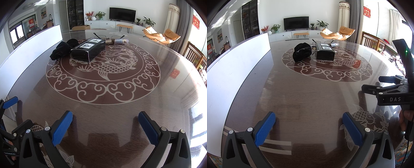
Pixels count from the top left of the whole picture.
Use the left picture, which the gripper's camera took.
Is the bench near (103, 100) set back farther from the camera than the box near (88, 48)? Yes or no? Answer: no
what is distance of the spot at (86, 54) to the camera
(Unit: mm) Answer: I'd say 176 mm.
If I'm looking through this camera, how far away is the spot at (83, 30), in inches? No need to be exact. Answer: Roughly 18 in from the viewpoint.
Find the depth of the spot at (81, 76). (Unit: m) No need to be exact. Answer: Roughly 0.16 m.
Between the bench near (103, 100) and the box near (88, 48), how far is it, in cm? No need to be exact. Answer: Roughly 13 cm.
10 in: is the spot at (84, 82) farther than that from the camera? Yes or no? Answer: no
